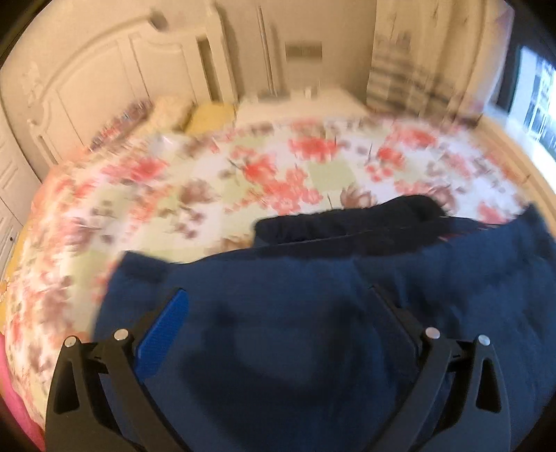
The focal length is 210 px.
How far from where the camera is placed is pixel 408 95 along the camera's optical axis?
1.970 feet

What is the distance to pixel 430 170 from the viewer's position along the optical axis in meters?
0.262

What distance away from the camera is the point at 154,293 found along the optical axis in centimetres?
14.8

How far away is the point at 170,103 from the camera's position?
746mm

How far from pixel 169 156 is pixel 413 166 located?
41.7 cm

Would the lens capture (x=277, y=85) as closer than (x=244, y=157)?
No

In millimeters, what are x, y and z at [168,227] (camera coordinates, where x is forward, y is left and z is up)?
(245, 137, 2)

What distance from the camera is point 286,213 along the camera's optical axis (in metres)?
0.238

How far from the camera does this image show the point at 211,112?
790 mm

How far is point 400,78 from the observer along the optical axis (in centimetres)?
56.6

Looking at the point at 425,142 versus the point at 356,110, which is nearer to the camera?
the point at 425,142

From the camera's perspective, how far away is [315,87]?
0.826 m

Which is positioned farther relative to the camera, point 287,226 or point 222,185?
point 222,185

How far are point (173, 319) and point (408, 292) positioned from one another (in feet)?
0.448

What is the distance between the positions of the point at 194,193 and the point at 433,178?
1.141 ft

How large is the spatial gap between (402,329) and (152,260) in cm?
19.3

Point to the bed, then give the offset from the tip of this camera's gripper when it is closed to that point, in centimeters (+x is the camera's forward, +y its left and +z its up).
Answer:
(243, 181), offset (14.8, 4.5, 9.8)

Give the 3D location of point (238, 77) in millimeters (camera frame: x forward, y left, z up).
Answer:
(829, 186, 722)
